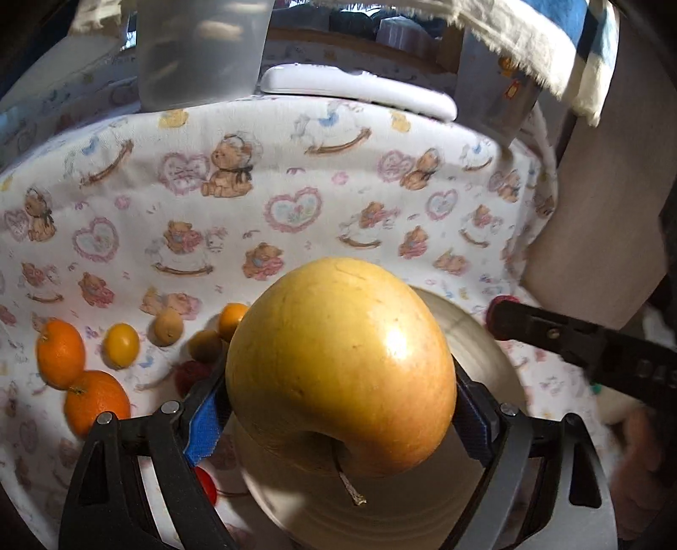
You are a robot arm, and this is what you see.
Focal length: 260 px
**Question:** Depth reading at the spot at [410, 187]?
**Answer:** approx. 18.2 cm

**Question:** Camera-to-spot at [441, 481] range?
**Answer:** approx. 12.0 cm

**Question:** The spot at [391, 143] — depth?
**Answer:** approx. 14.7 cm

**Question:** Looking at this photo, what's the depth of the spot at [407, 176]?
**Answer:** approx. 17.3 cm

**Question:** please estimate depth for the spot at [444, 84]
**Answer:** approx. 24.7 cm

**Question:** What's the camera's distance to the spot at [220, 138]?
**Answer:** approx. 10.8 cm

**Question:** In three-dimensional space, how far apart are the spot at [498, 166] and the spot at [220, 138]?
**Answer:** approx. 23.5 cm

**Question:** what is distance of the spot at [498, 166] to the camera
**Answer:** approx. 19.7 cm

